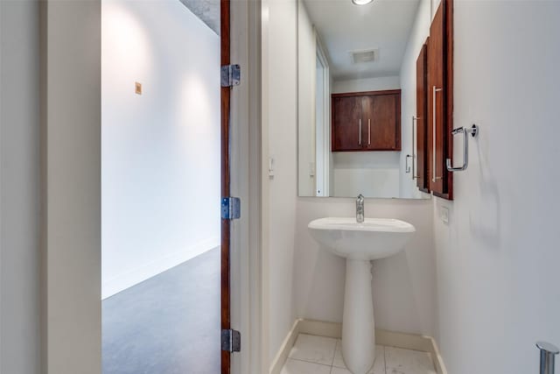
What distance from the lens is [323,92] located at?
7.27ft

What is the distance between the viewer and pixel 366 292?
5.85 feet

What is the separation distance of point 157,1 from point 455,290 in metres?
3.74

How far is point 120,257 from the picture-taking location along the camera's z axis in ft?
9.26

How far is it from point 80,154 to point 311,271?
1.84m

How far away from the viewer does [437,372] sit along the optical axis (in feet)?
5.54

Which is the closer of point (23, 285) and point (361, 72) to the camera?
point (23, 285)

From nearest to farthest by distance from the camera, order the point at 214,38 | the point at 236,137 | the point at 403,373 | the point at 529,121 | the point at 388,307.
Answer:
the point at 529,121, the point at 236,137, the point at 403,373, the point at 388,307, the point at 214,38

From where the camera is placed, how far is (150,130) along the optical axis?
126 inches

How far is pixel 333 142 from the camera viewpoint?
2225mm

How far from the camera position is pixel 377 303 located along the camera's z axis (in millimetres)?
2029

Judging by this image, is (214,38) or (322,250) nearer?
(322,250)

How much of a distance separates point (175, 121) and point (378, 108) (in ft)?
8.02

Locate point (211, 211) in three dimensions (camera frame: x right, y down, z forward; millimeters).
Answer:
(-1010, 360, 4484)

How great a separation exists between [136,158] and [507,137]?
301 cm

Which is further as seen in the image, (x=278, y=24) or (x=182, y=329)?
(x=182, y=329)

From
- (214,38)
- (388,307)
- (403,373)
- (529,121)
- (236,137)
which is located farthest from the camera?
(214,38)

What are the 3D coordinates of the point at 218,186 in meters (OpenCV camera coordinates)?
(-0.97, -0.01, 4.79)

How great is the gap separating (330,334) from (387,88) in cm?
173

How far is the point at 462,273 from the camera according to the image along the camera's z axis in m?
1.28

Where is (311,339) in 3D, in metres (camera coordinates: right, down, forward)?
(0.22, 1.03, 2.06)

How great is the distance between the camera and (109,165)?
2750 mm

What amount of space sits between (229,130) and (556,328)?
1242 millimetres
